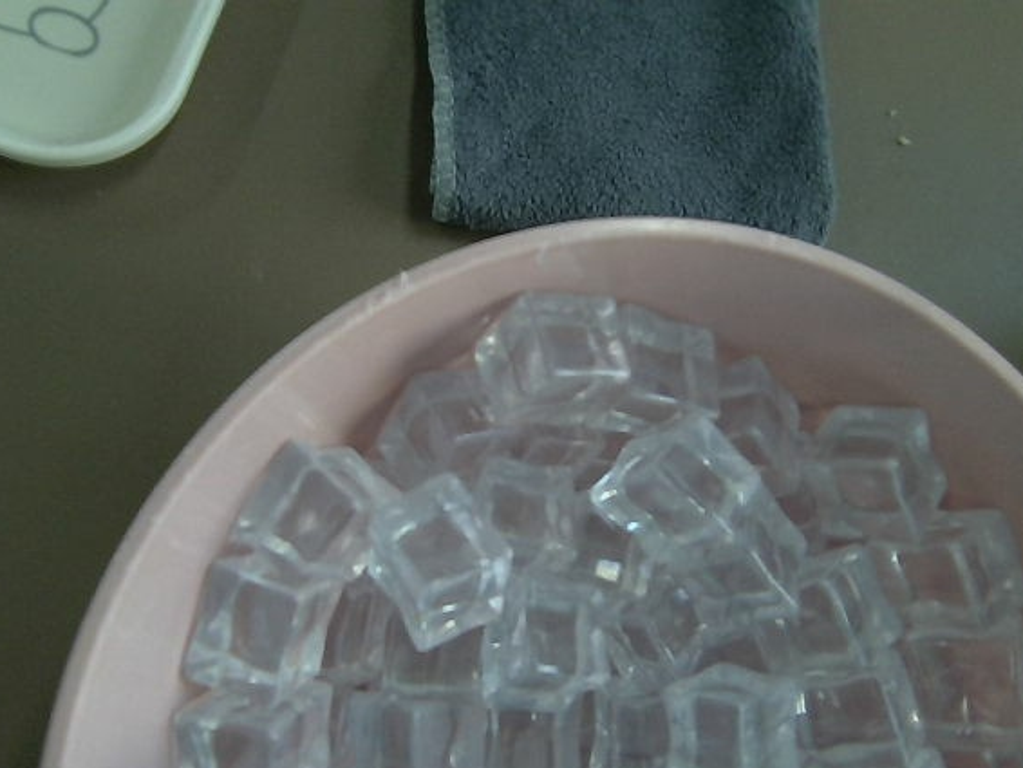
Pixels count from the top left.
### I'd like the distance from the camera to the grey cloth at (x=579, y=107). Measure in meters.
0.247 meters

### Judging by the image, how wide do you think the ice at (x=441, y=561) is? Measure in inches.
1.0 inches

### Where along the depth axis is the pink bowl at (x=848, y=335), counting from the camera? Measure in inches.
6.8 inches

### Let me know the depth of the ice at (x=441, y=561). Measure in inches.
6.6 inches

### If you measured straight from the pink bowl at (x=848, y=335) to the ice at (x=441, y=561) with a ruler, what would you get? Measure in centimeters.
9.5 centimeters

